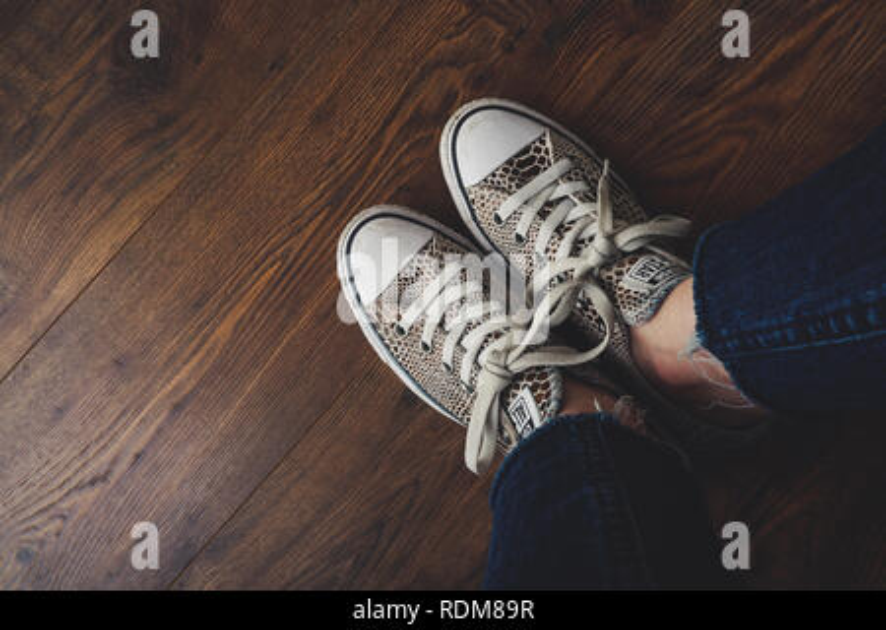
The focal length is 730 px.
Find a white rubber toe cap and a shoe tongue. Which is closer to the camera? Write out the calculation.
White rubber toe cap: pixel (382, 252), depth ≈ 52.0 cm
Shoe tongue: pixel (642, 284), depth ≈ 45.5 cm
Comparison: 45.5 < 52.0
Closer to the camera: shoe tongue
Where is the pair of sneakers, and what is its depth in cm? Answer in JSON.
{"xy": [516, 284], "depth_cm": 53.7}
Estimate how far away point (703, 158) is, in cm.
52.2
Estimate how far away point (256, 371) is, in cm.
53.6
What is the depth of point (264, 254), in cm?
53.3
